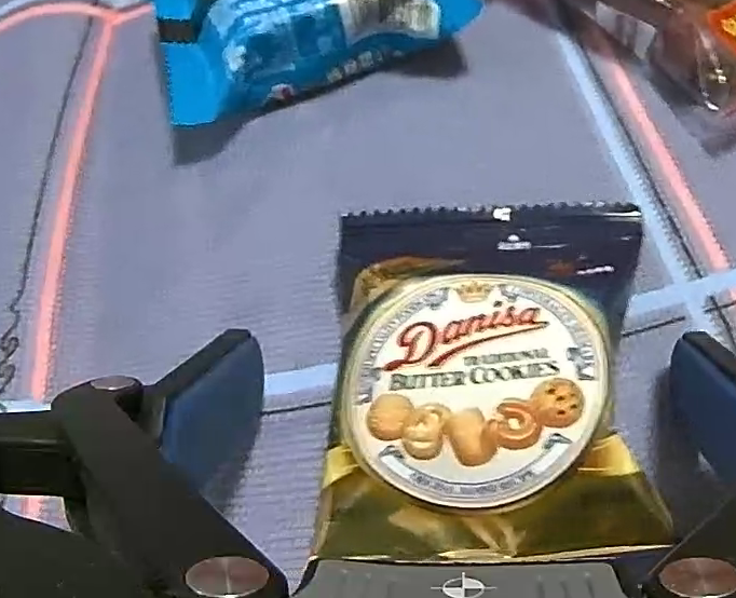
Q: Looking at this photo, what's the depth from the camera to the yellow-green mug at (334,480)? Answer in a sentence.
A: There isn't a yellow-green mug in this view.
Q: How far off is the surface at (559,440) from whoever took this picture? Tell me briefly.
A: Somewhere near 12.6 cm.
